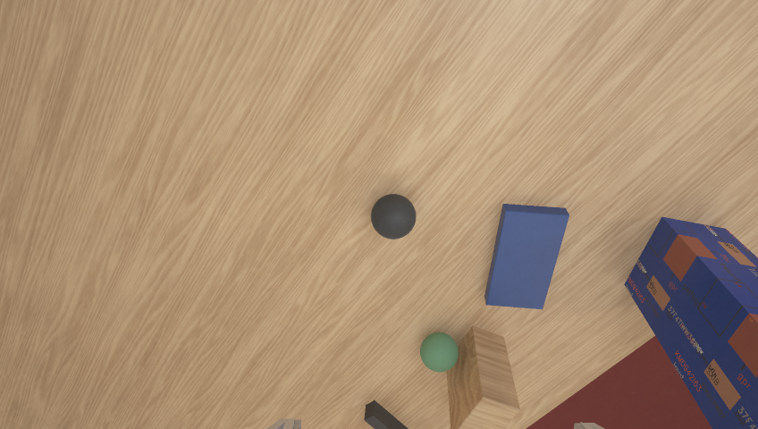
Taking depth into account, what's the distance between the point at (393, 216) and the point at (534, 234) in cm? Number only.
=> 13.0
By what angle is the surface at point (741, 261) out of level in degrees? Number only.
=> 90
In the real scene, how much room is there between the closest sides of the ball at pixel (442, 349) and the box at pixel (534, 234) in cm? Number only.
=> 5.4
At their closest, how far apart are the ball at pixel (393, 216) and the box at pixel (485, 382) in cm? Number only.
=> 14.4
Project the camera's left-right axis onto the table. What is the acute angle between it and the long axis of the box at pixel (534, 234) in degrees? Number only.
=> 88
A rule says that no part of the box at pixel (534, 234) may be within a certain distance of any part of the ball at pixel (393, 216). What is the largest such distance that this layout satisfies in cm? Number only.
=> 7.7
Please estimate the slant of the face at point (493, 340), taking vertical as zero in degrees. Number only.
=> 0
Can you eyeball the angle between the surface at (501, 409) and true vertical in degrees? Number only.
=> 89
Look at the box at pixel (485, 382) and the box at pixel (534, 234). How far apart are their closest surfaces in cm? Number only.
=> 4.0
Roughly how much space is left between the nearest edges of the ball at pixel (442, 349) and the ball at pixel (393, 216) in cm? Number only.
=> 12.9
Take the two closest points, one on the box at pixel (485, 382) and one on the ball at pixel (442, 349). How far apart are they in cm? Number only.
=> 0.4
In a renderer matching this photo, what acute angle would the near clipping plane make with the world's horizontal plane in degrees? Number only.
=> 30
